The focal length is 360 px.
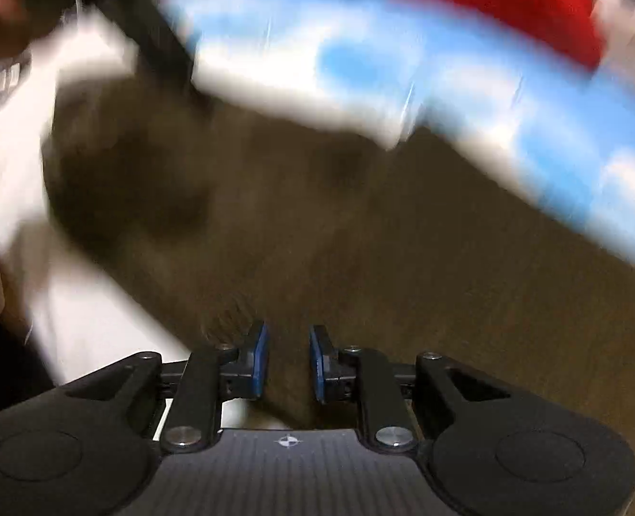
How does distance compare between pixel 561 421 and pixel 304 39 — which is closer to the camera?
pixel 561 421

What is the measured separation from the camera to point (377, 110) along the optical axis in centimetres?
36.1

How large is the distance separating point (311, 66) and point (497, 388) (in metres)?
0.446

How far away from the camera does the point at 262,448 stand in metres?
0.055

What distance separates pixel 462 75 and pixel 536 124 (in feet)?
0.444

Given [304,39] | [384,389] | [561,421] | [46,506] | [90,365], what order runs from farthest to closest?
1. [304,39]
2. [90,365]
3. [384,389]
4. [561,421]
5. [46,506]

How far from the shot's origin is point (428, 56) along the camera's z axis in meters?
0.487

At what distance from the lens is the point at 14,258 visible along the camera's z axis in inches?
8.28

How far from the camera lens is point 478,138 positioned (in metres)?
0.350

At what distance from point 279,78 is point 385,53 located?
19.4cm

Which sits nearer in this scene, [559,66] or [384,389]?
[384,389]

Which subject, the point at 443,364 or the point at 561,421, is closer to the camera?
the point at 561,421

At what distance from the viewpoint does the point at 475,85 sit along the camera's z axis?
44.1cm

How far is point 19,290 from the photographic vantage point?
0.643ft

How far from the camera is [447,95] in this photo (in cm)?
40.8

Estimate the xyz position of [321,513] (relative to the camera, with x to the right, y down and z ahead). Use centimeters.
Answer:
(0.1, 3.6, 4.1)

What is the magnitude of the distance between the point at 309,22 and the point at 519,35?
54.1 cm

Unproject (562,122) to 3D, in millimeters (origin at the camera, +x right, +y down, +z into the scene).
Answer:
(375, -201, 421)

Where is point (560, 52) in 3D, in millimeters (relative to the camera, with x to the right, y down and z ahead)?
(599, -486, 610)

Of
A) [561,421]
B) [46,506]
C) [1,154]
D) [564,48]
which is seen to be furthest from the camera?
[564,48]

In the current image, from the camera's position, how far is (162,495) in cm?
4.1

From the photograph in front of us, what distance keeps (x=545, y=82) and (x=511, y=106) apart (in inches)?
8.92

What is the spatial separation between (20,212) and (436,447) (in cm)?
34.6
